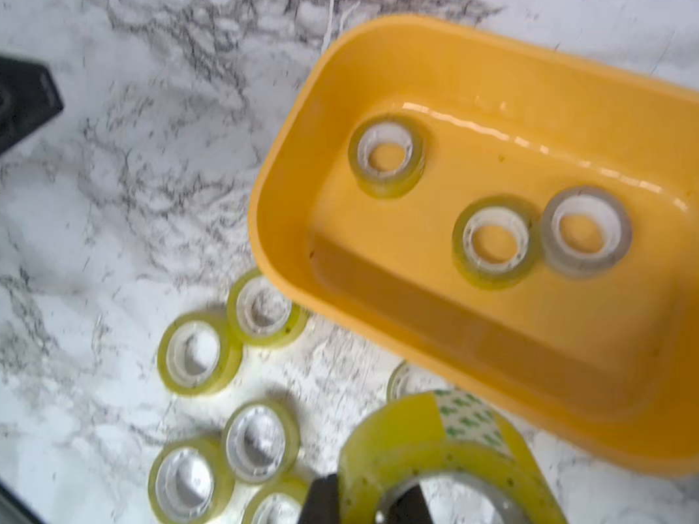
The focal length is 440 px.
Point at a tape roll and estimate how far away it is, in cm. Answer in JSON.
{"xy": [188, 481], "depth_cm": 26.7}
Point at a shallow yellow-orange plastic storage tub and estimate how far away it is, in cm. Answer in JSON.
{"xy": [640, 359], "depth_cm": 24.0}
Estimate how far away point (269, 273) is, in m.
0.225
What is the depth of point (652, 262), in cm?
25.2
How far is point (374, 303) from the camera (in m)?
0.275
